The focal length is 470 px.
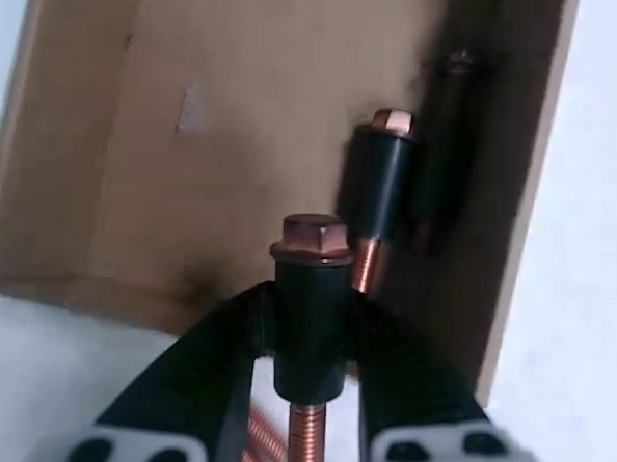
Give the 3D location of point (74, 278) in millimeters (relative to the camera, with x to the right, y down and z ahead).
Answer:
(-89, 18, 182)

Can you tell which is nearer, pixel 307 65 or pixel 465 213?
pixel 465 213

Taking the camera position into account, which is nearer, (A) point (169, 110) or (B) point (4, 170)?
(B) point (4, 170)

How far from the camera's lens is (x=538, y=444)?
176 millimetres

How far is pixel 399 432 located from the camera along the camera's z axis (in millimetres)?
80

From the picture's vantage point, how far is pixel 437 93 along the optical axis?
0.596 ft

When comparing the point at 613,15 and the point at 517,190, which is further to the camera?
the point at 613,15

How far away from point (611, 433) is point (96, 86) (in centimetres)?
23.7

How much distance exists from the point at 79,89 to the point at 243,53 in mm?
63

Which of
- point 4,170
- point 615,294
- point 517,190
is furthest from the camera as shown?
point 615,294

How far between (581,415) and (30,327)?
221 millimetres

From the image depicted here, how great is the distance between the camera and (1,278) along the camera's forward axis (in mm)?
152

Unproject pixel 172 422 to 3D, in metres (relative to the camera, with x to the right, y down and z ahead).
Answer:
(-0.024, 0.033, 0.083)

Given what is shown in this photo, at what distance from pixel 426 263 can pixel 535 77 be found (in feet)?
0.242

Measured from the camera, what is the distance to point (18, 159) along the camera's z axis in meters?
0.154

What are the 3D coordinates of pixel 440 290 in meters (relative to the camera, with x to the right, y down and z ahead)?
(0.046, 0.020, 0.159)

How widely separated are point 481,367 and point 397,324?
0.027 meters

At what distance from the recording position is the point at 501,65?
16.1 cm

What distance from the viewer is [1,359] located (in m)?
0.197

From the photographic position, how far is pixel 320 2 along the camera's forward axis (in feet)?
0.623

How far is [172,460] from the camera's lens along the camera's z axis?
7.4 centimetres

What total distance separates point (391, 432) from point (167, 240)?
0.445 feet

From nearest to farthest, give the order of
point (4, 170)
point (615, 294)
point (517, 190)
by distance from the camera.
point (517, 190) → point (4, 170) → point (615, 294)
